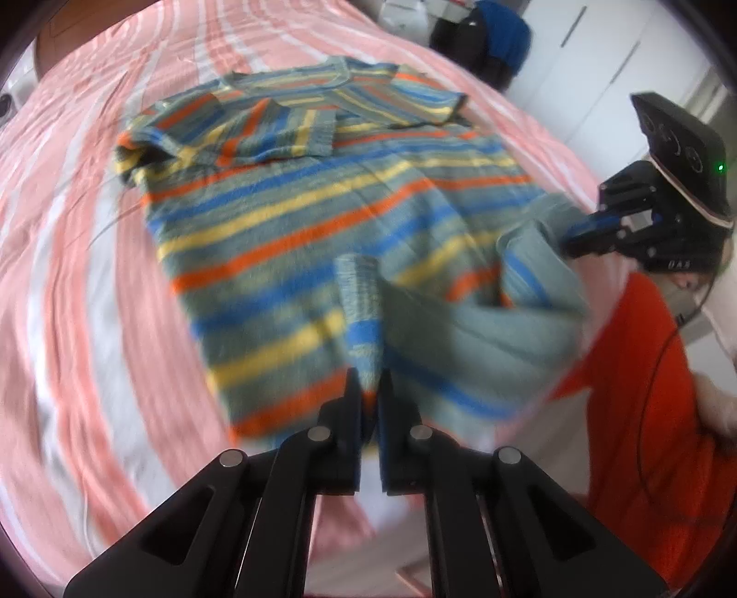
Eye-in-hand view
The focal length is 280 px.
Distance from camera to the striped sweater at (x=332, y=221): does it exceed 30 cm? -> nope
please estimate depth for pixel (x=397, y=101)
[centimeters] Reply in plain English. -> Roughly 31.2 cm.
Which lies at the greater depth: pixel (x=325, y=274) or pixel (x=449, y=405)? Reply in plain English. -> Probably pixel (x=325, y=274).
